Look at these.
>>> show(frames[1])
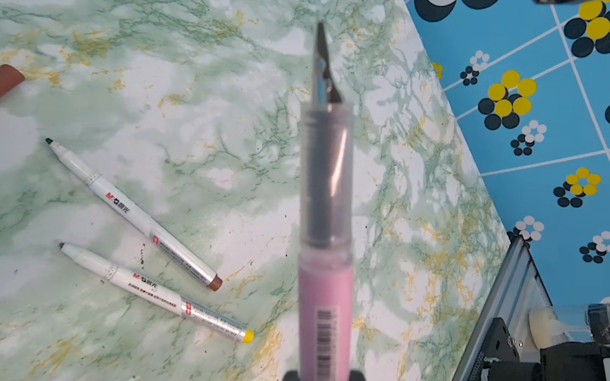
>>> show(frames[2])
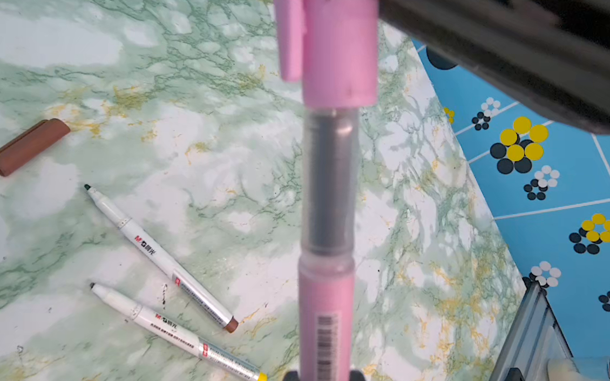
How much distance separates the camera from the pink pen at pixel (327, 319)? 7.3 centimeters.
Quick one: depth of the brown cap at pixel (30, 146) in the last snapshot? 21.7 centimeters.
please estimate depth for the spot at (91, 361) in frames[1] 20.4 centimeters.
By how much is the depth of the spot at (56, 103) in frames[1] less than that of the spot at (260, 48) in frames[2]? 15.1 centimeters.
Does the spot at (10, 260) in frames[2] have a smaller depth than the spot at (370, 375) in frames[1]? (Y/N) Y.
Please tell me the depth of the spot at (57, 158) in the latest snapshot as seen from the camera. 23.1 centimeters.
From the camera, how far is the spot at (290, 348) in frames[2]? 29.3 centimeters.
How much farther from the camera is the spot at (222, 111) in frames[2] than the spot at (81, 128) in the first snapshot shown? 9.1 centimeters.
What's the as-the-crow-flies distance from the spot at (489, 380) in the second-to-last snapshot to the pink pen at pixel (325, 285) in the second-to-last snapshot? 45.7 centimeters.
